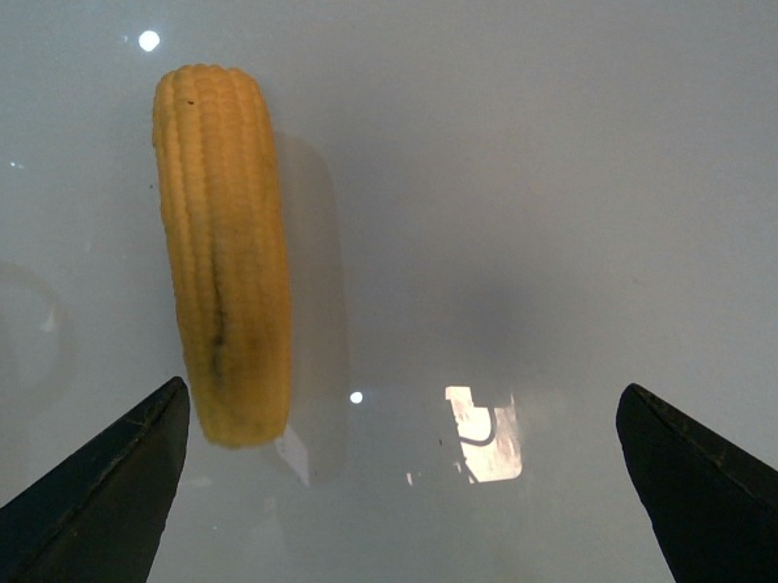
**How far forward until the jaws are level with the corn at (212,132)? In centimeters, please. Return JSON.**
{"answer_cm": 12.4}

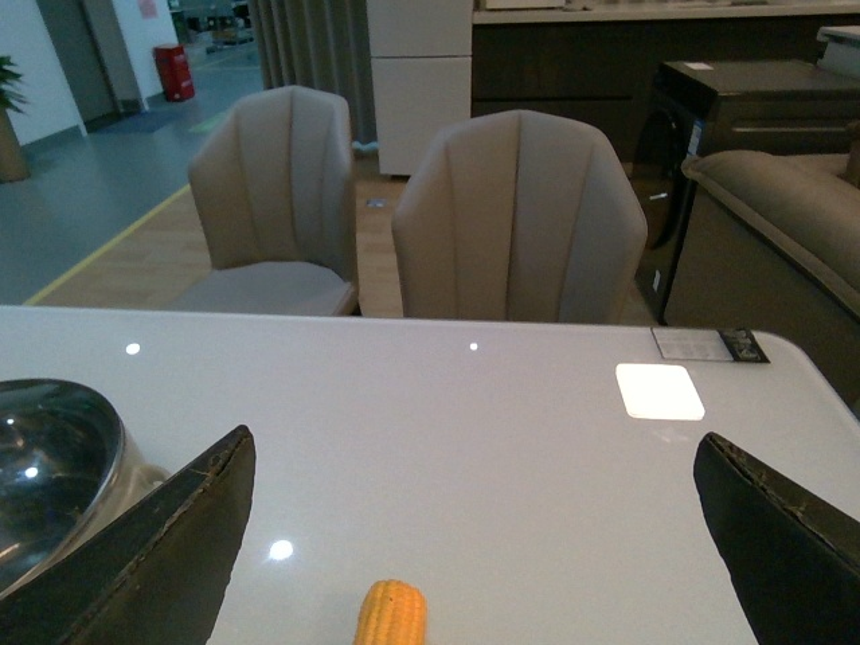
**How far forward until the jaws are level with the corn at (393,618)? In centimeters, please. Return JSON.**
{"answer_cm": 13.8}

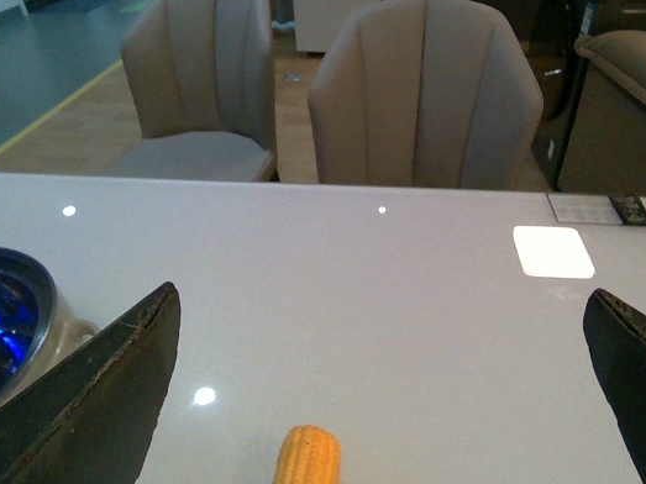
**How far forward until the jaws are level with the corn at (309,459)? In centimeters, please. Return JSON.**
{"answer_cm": 13.7}

